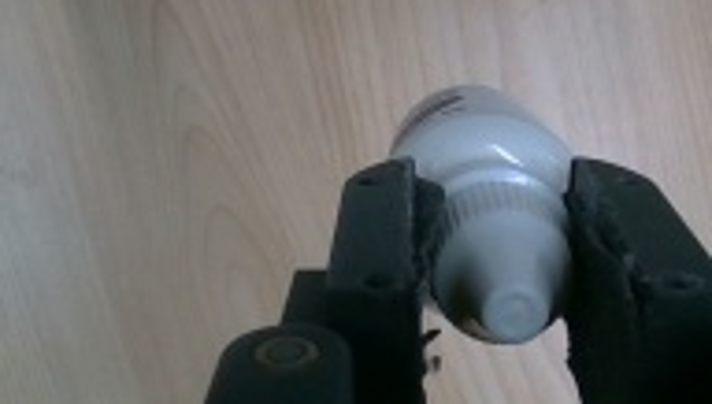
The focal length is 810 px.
Measure how far the small white bottle seen at (487, 202) and point (213, 268) are from each other.
Answer: Approx. 209 millimetres.
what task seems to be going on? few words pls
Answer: Gripping a small bottle
How far off is point (53, 168) from whoever took this picture?
Answer: Approx. 290 millimetres.
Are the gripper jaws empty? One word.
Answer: No
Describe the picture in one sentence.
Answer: A black two-jaw gripper is holding a small pale grey-white bottle with a ribbed, tapered cap over a light wood-grain surface.
